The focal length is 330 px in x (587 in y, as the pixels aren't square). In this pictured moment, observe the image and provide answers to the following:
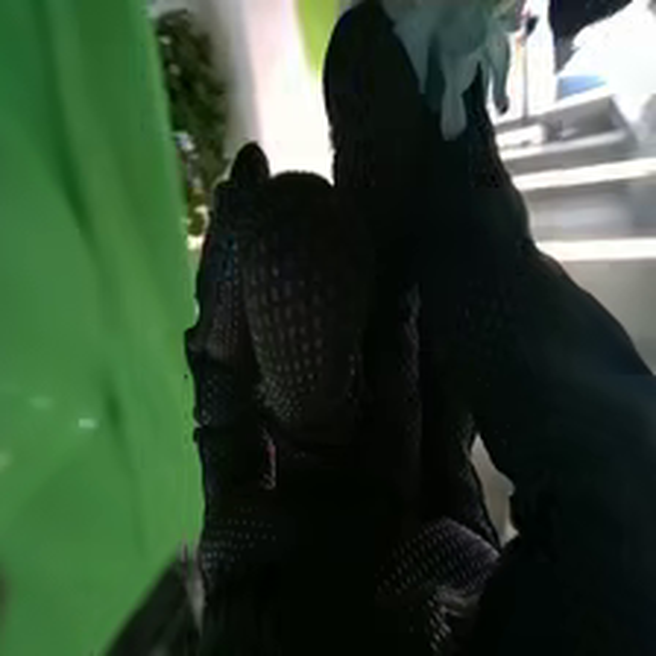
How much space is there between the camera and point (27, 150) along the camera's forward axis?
984 mm

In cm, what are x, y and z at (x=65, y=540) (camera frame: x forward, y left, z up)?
(103.0, 83.4, -37.9)

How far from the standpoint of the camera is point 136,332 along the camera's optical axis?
4.132 ft

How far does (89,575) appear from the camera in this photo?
1083mm

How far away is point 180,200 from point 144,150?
0.568 ft

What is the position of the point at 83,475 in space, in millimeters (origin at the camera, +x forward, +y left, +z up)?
(1077, 813, -277)

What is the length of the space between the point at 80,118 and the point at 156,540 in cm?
90.3

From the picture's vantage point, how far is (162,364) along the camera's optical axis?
1354mm

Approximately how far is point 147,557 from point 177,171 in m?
0.88

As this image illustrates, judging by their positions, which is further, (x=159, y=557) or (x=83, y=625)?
(x=159, y=557)

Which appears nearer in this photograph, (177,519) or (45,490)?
(45,490)

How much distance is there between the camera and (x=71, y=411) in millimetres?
1055

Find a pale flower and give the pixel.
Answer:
[458,42]

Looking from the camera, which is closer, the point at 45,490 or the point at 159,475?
the point at 45,490

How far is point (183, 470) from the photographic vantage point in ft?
4.68

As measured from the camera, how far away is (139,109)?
125.7cm

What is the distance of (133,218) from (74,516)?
617 millimetres

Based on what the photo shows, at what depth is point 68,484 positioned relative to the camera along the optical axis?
1038mm
